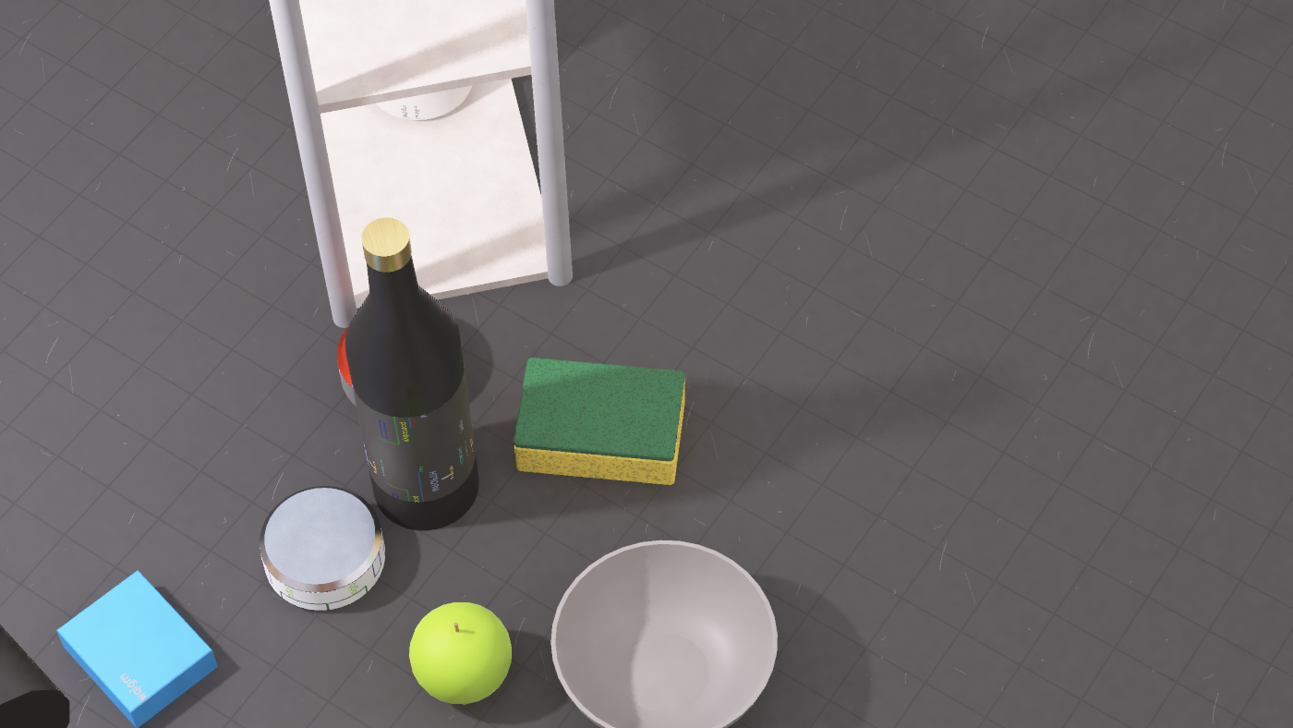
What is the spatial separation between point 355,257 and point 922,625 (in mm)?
515

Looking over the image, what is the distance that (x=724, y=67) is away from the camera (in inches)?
84.45

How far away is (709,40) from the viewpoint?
2161mm

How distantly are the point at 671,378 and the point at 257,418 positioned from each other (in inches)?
12.02

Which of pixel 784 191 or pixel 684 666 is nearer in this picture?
pixel 684 666

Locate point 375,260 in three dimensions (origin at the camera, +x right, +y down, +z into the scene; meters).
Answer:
(-0.169, -0.064, 1.684)

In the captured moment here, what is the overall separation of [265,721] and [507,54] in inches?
18.96

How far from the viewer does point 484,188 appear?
6.797ft

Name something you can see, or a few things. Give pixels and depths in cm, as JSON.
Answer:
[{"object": "sponge", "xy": [599, 420], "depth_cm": 191.8}, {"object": "bottle", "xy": [410, 390], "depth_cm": 176.4}]

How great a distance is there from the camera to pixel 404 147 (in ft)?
6.87

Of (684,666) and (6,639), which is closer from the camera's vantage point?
(6,639)

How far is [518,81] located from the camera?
214.1 centimetres

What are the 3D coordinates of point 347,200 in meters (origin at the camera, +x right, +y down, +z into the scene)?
(-0.229, -0.125, 2.067)

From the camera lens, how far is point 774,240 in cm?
205.1

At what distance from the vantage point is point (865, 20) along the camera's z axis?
2169mm

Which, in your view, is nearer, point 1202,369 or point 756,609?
point 756,609

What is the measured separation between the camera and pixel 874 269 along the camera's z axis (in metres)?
2.04

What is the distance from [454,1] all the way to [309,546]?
0.39 meters
